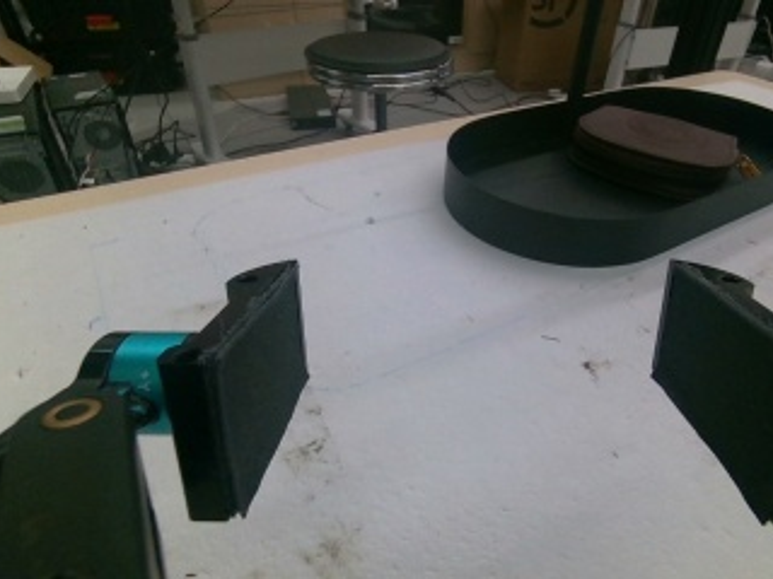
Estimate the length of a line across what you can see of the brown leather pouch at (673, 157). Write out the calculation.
Real size ≈ 10.3 cm
Endpoints: (573, 136), (729, 170)
Size in the image = √((729 − 573)² + (170 − 136)²) = 160 px
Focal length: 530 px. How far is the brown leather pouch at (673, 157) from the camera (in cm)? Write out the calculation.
Distance = focal length × real size ÷ size in the image = 530 × 10.3 ÷ 160 = 34.1 cm
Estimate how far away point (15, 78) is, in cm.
133.3
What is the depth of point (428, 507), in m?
0.172
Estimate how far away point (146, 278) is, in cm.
26.4
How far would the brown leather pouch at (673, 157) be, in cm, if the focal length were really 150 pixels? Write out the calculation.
Distance = focal length × real size ÷ size in the image = 150 × 10.3 ÷ 160 = 9.7 cm
